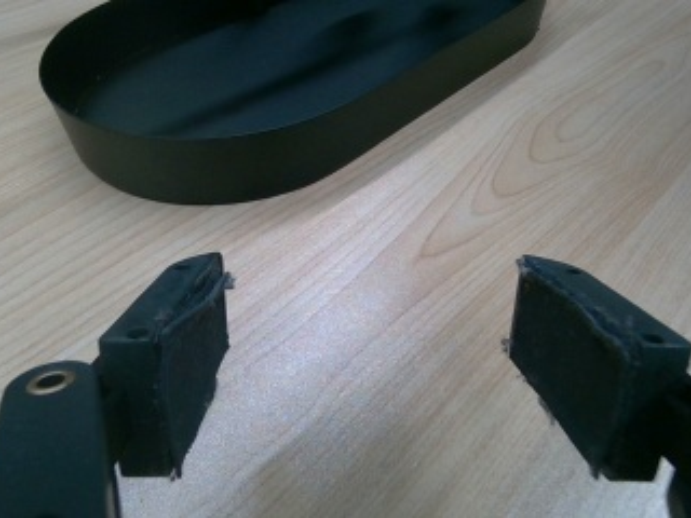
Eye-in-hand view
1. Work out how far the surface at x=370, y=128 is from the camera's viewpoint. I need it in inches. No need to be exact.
~8 inches
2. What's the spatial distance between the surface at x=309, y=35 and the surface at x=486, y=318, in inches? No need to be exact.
~8 inches
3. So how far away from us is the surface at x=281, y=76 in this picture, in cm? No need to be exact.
~24 centimetres
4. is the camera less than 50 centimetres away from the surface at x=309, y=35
yes
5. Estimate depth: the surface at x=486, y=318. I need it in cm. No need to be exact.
~15 centimetres
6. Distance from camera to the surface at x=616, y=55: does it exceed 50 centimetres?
no
